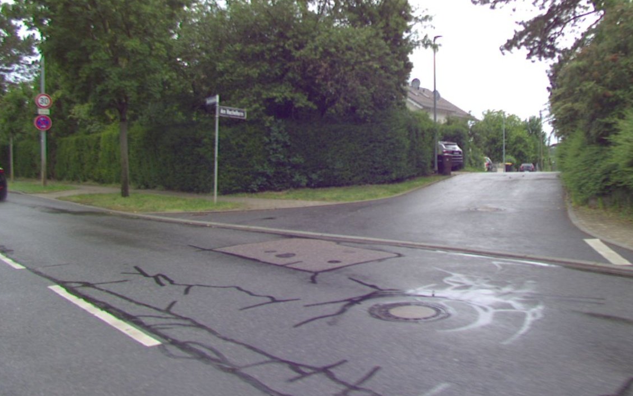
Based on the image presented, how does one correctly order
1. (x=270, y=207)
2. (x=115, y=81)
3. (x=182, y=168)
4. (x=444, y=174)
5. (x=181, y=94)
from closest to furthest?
(x=270, y=207)
(x=115, y=81)
(x=182, y=168)
(x=181, y=94)
(x=444, y=174)

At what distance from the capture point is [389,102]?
22440mm

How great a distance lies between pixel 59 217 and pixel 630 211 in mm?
13698

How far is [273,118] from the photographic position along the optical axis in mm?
19700

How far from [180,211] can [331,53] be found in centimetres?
738

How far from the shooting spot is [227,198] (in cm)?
1815

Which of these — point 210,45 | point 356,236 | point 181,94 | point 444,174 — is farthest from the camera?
point 444,174

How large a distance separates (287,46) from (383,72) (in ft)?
10.8

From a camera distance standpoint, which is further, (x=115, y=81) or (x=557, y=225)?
(x=115, y=81)

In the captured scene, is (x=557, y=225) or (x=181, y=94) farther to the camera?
(x=181, y=94)

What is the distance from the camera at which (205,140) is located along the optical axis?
757 inches

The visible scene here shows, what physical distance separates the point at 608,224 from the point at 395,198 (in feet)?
23.6

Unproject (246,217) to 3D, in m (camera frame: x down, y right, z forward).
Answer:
(0.44, -1.62, 13.48)

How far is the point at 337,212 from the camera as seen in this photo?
1375cm

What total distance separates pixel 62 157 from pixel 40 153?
3.33 meters

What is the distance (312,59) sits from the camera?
1771 centimetres

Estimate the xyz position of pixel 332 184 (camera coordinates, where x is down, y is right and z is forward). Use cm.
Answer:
(-44, 60, 1936)

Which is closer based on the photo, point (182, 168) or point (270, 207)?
point (270, 207)

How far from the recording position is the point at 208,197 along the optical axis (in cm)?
1873

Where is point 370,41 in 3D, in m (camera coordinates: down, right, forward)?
(-5.06, 1.80, 18.29)

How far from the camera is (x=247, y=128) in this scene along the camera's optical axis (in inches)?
720

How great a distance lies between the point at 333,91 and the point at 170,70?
569 centimetres

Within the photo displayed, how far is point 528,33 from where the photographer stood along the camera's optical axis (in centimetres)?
2183
